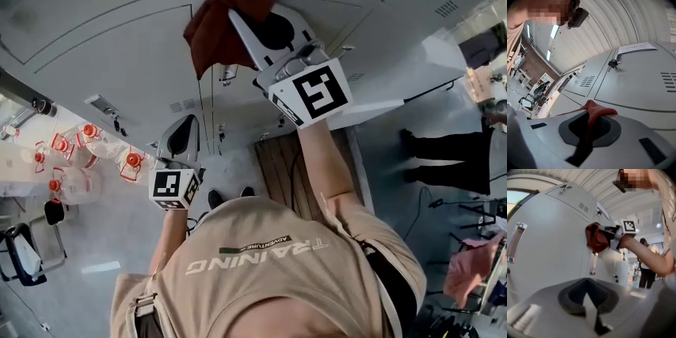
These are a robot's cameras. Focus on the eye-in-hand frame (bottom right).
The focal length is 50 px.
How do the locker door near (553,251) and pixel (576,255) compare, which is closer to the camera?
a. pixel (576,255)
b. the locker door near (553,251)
b
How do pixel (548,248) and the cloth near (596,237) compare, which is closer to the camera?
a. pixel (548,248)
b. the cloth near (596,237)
a
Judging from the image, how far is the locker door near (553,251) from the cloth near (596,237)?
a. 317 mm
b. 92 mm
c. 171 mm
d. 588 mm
c
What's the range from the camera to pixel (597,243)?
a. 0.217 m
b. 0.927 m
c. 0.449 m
a
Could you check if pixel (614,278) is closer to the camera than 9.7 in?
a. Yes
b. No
b
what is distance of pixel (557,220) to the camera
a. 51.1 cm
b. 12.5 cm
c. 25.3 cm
b
